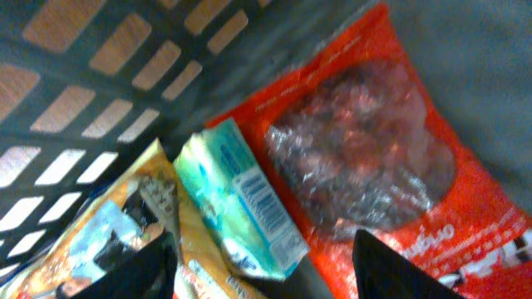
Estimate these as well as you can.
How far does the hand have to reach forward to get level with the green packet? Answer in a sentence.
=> For the fingertips to be even with the green packet, the arm must advance 33 mm.
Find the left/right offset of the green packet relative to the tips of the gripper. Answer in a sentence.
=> The TCP must translate sideways to align with the green packet, by 10 mm left.
